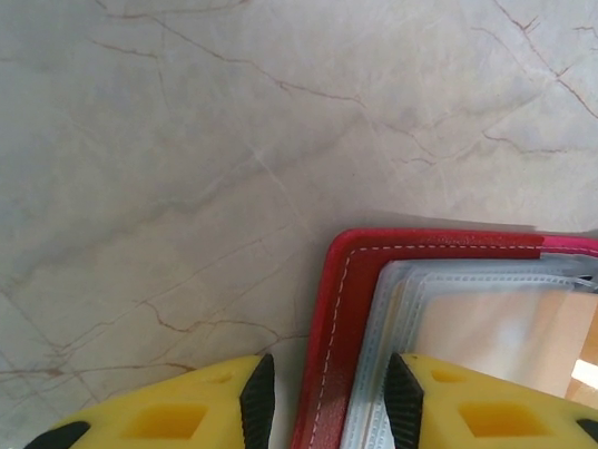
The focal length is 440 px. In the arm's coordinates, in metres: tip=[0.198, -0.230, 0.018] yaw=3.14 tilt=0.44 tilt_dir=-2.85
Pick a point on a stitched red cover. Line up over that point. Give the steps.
Stitched red cover: at (359, 254)
Going straight down, the gripper lands at: (330, 373)
Offset right in the picture: about 0.006 m
Offset up in the picture: about 0.027 m
Picture right, in the arm's axes = (cos(yaw), sin(yaw)) = (cos(3.14), sin(3.14)) = (-1.000, 0.002)
Picture up, in the arm's axes = (-sin(yaw), cos(yaw)) = (-0.002, -1.000)
Move = offset right * picture right + offset up * picture up = 0.006 * (-1.000, 0.002) + 0.027 * (-0.002, -1.000) = (-0.006, -0.027) m
Target = tip + move = (0.198, -0.230) + (-0.006, -0.027) = (0.192, -0.257) m
Distance to move = sqrt((-0.006)^2 + (-0.027)^2) = 0.028 m
Lined up already (within 0.02 m)? 0.028 >= 0.02, so no
